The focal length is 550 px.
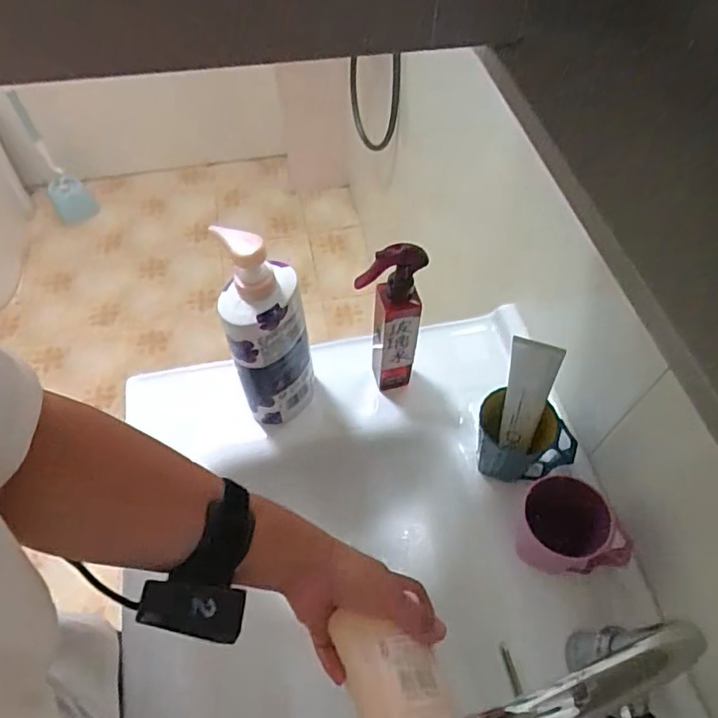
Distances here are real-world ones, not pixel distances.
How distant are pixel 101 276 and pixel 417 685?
1.707 meters

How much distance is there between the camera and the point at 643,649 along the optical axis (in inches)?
11.98

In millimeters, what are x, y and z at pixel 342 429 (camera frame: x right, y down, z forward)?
(-20, 87, 677)

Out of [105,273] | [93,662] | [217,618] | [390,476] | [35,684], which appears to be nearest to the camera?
[35,684]

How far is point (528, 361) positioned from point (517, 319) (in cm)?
18.9

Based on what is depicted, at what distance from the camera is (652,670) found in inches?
11.72

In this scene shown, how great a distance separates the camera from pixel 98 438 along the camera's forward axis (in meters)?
0.382

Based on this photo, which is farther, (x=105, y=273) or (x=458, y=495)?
(x=105, y=273)

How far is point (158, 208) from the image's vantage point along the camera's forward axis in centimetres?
185.9

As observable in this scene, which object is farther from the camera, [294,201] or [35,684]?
[294,201]

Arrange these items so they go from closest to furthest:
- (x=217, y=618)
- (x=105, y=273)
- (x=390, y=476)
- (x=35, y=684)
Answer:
(x=35, y=684)
(x=217, y=618)
(x=390, y=476)
(x=105, y=273)

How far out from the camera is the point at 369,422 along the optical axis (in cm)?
67.5

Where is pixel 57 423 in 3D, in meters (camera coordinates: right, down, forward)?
(-0.204, 0.044, 0.370)

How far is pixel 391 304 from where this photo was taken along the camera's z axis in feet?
1.778

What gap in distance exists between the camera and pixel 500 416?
568 mm

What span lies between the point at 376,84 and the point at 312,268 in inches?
28.28

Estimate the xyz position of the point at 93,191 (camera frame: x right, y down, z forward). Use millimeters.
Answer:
(-927, -585, 1906)

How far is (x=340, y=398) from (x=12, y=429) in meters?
0.415

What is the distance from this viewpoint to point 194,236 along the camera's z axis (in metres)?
1.812

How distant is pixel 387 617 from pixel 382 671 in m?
0.038

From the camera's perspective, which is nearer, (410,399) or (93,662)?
(93,662)

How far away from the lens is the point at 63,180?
6.304 feet

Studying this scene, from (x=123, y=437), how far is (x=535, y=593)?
0.430 metres
